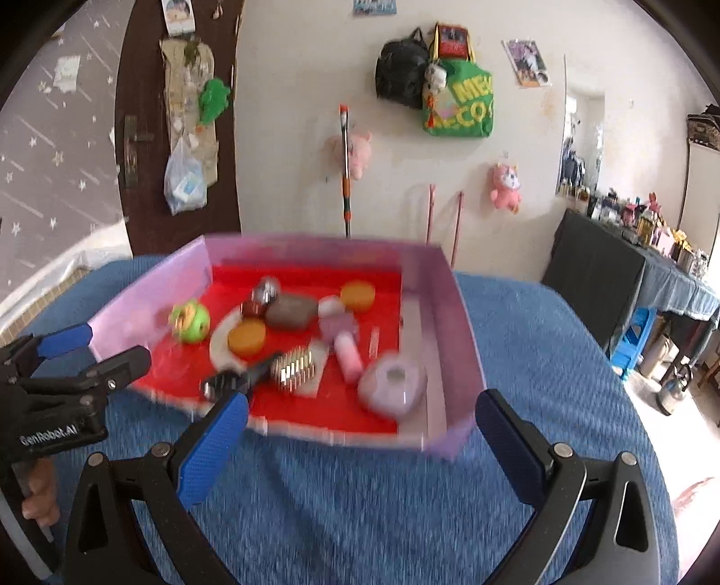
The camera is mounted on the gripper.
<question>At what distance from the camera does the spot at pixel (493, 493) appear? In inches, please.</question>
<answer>5.3 inches</answer>
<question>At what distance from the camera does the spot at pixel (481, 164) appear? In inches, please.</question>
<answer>43.0 inches</answer>
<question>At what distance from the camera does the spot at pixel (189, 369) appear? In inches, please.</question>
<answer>8.5 inches</answer>
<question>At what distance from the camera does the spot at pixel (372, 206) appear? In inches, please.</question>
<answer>51.0 inches</answer>
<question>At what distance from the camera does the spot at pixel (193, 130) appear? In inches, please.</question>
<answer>31.1 inches</answer>
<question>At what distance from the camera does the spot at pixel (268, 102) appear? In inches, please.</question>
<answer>40.6 inches</answer>
